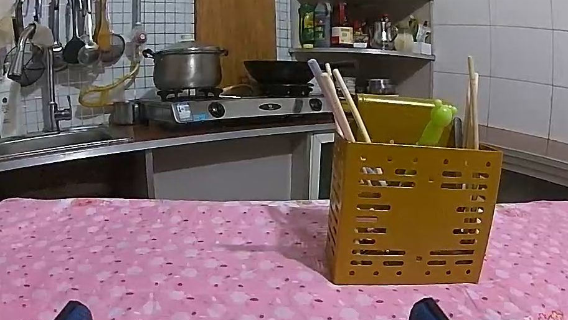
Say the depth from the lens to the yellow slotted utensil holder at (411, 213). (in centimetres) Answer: Roughly 31.5 cm.
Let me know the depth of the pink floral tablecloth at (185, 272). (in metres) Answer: Close to 0.352 m.
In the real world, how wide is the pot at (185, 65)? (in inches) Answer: Something like 9.2 in.
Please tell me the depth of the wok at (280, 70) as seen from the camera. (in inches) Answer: 57.7 in.
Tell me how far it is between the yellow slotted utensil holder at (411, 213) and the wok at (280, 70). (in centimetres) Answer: 125.9 cm
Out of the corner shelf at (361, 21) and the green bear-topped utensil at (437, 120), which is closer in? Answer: That would be the green bear-topped utensil.
